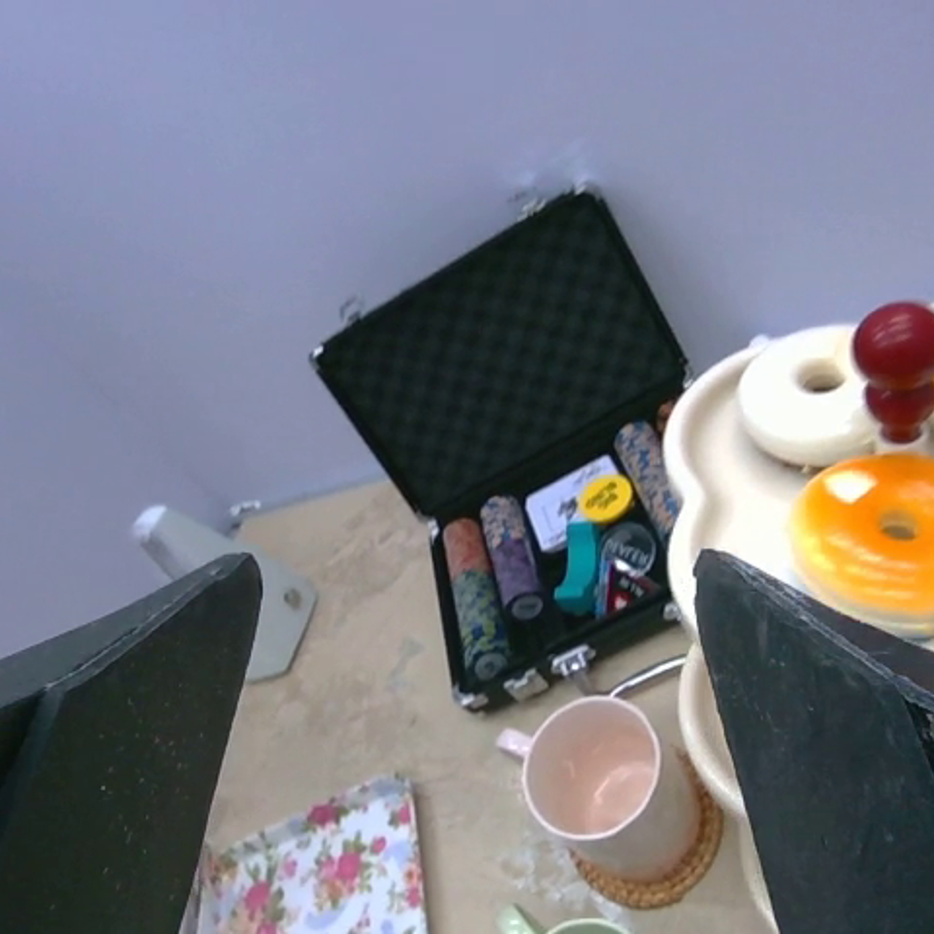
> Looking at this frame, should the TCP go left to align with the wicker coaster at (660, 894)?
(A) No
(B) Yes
A
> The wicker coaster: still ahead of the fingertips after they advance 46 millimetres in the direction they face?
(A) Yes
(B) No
B
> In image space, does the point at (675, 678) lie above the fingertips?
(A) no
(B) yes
A
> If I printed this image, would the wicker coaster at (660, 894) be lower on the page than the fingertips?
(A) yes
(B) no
A
